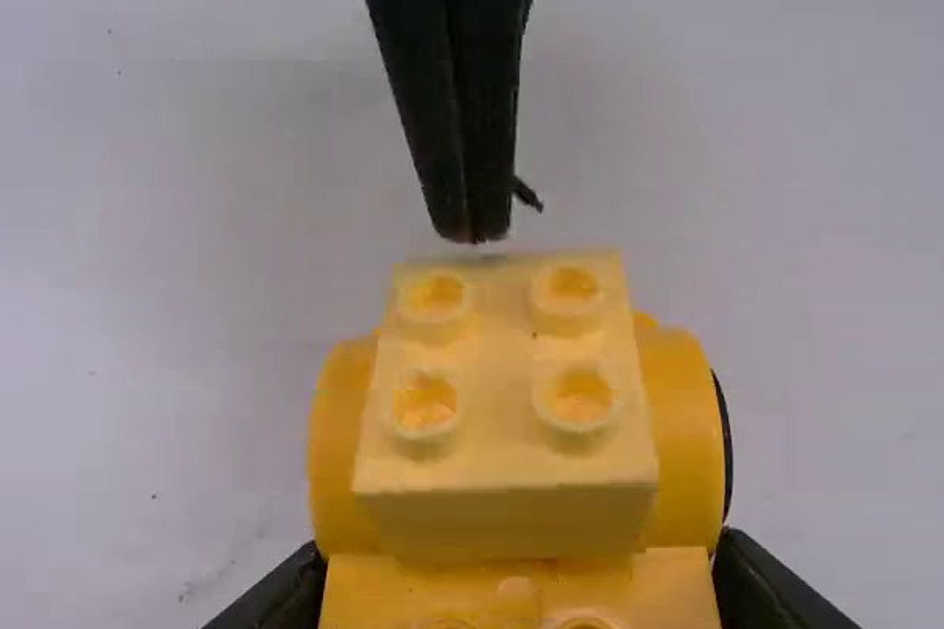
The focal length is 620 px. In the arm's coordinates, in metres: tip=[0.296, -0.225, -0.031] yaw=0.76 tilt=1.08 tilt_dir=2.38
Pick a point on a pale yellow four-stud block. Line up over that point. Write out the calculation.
Pale yellow four-stud block: at (507, 379)
Where the gripper would land: (523, 569)
Error right in the picture ≈ 0.002 m
Error up in the picture ≈ 0.011 m
Picture right, in the arm's axes = (cos(yaw), sin(yaw)) = (cos(0.76), sin(0.76)) = (0.725, 0.689)
Picture up, in the arm's axes = (-sin(yaw), cos(yaw)) = (-0.689, 0.725)
Move = error right * picture right + error up * picture up = 0.002 * (0.725, 0.689) + 0.011 * (-0.689, 0.725) = (-0.006, 0.009) m
Target = tip + move = (0.296, -0.225) + (-0.006, 0.009) = (0.290, -0.216) m
Distance to move = sqrt((-0.006)^2 + 0.009^2) = 0.011 m
Lined up already (within 0.02 m)? 0.011 < 0.02, so yes
